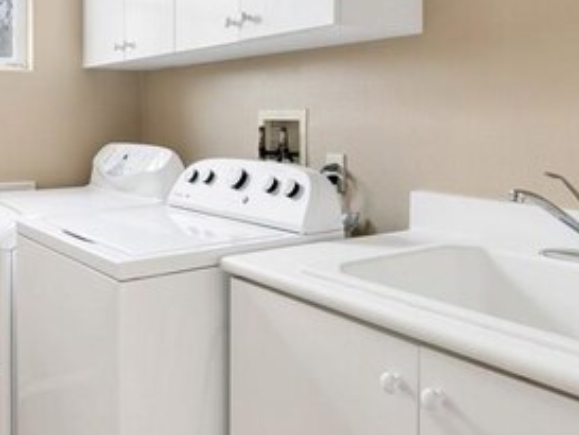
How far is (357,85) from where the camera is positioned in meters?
2.02

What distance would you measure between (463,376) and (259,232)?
2.74 ft

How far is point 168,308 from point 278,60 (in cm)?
114

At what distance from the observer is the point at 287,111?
2.24m

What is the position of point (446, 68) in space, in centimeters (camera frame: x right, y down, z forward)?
(42, -42, 180)

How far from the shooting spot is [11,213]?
2.09m

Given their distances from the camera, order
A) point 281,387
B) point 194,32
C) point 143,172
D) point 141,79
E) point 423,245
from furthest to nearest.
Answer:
point 141,79
point 143,172
point 194,32
point 423,245
point 281,387

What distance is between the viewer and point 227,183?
204 centimetres

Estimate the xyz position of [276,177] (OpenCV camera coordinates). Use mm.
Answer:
(-48, -125, 1892)

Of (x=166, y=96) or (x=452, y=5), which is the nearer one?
(x=452, y=5)

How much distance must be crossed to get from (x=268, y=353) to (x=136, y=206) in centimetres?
102

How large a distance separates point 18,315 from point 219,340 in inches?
28.9

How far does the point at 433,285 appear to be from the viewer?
5.30ft

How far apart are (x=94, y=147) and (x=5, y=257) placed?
1.13m

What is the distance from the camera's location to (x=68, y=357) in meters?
1.59

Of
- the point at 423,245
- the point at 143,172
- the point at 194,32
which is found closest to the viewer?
the point at 423,245

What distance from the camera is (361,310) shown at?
1.17 metres

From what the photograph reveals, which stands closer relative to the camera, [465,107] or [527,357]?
[527,357]

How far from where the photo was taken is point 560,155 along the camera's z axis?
5.30 ft

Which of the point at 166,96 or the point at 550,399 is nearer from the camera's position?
the point at 550,399

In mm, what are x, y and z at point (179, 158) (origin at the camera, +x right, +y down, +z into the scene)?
(-484, -259, 2672)

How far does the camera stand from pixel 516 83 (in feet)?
5.48

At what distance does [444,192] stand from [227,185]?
2.14ft
